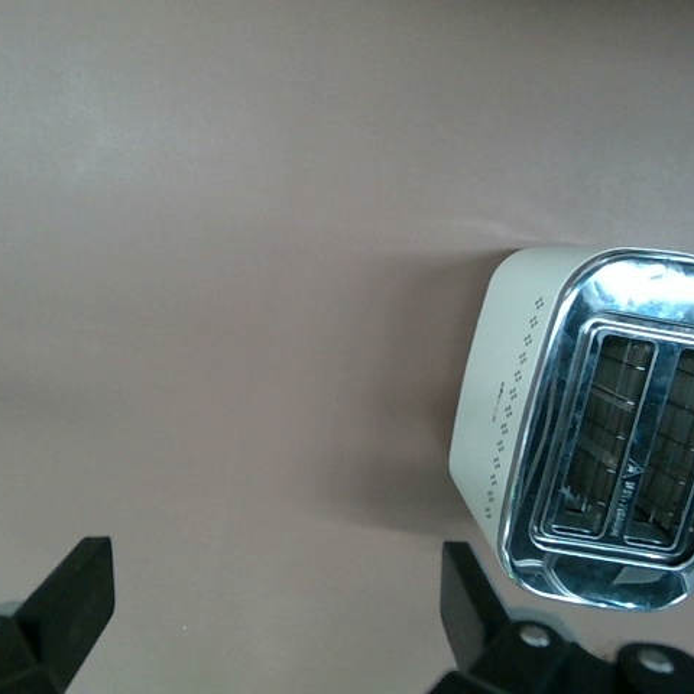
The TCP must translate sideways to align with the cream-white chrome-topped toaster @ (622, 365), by 22 cm to the right.
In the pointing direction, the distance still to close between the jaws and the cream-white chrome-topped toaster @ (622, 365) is 22 cm.
